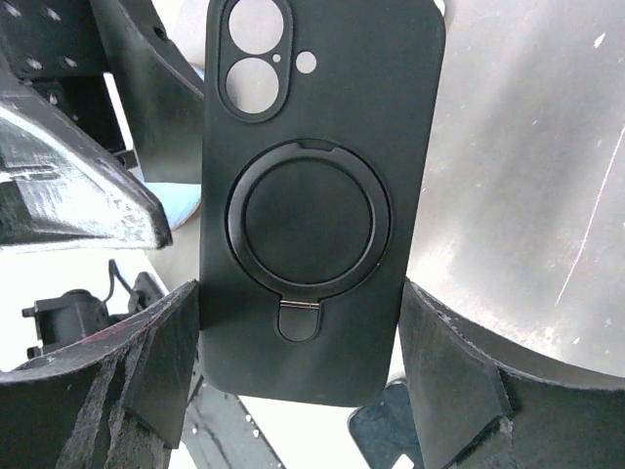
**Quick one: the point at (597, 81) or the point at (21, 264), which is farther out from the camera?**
The point at (21, 264)

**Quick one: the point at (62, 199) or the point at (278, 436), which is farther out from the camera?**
The point at (278, 436)

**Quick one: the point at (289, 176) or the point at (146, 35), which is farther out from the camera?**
The point at (146, 35)

